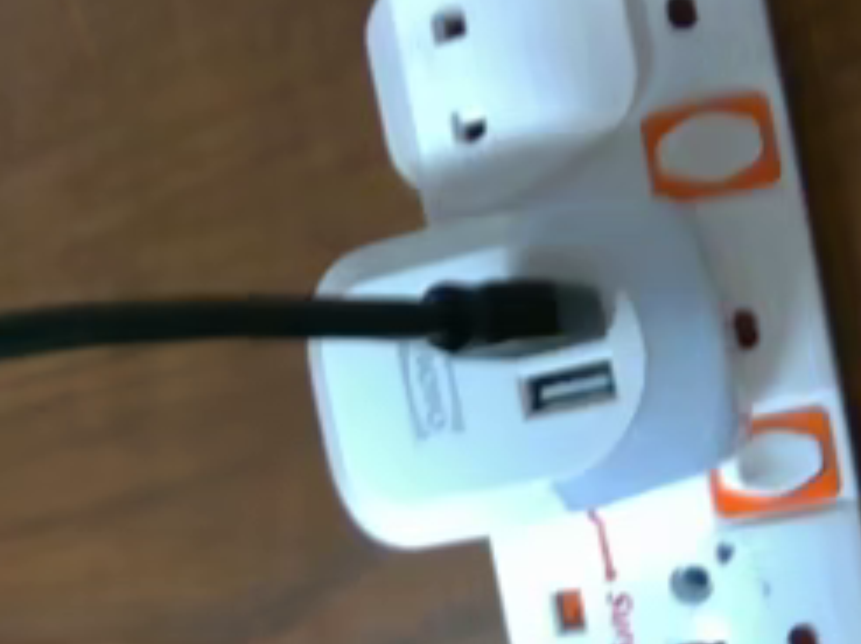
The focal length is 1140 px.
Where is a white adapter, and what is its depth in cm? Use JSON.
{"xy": [579, 82], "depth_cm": 19.0}
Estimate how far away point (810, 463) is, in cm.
19.2
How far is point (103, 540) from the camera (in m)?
0.27
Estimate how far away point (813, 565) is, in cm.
19.2
